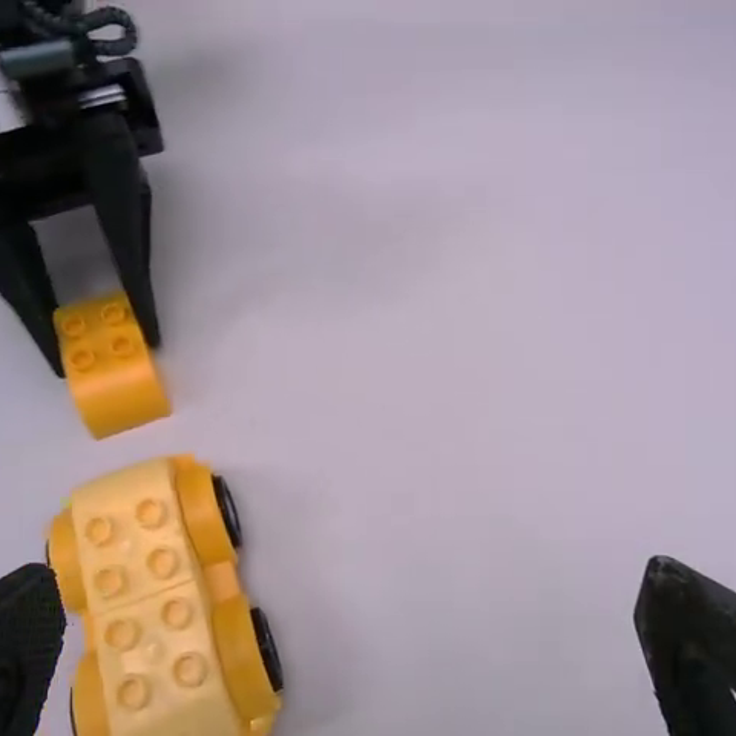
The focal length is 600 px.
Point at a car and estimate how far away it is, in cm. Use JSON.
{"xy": [158, 606], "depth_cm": 17.5}
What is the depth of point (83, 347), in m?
0.233
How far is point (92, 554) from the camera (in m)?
0.182
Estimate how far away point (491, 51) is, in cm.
35.0
